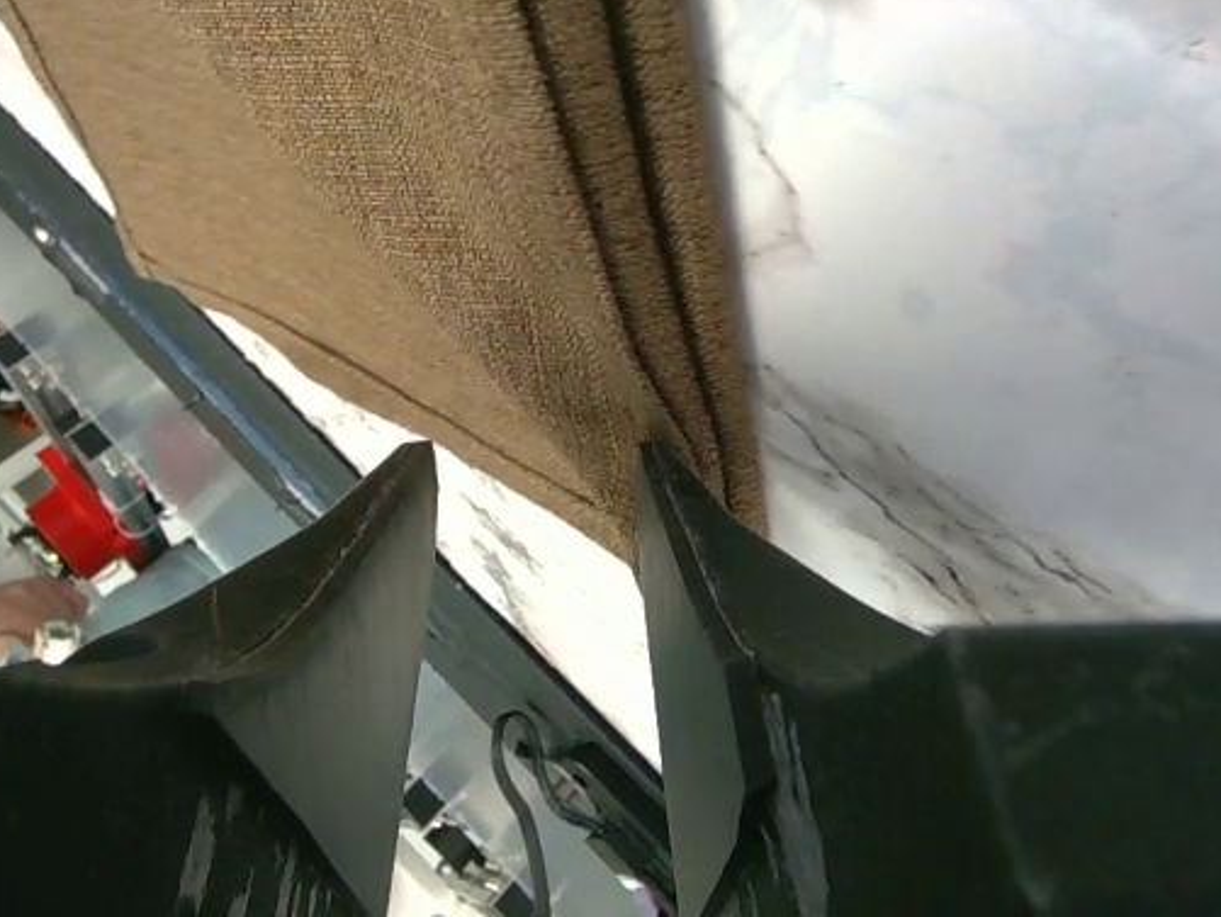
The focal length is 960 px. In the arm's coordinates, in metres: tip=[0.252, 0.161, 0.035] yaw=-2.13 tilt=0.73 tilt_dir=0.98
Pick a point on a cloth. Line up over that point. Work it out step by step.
Cloth: at (349, 15)
Where the gripper would land: (593, 409)
Offset right in the picture ≈ -0.045 m
Offset up in the picture ≈ 0.053 m
Picture right, in the arm's axes = (cos(yaw), sin(yaw)) = (cos(-2.13), sin(-2.13)) = (-0.531, -0.848)
Picture up, in the arm's axes = (-sin(yaw), cos(yaw)) = (0.848, -0.531)
Move = offset right · picture right + offset up · picture up = -0.045 · (-0.531, -0.848) + 0.053 · (0.848, -0.531) = (0.069, 0.010) m
Goal = tip + move = (0.252, 0.161) + (0.069, 0.010) = (0.321, 0.171) m
Distance to move = √(0.069² + 0.010²) = 0.070 m
Lined up before moving (within 0.02 m)? 0.070 ≥ 0.02, so no
